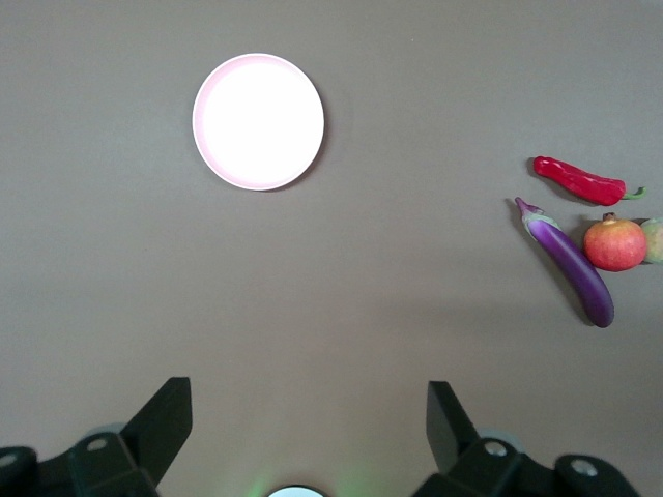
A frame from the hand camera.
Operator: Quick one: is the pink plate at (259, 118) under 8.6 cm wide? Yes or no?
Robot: No.
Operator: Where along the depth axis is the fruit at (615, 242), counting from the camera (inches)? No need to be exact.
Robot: 22 in.
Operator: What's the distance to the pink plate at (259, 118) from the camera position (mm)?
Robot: 616 mm.
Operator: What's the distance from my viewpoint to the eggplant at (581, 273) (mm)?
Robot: 597 mm.
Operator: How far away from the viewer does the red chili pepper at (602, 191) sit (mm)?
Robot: 578 mm.
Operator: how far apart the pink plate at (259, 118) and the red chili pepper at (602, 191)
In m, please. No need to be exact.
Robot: 0.52 m.
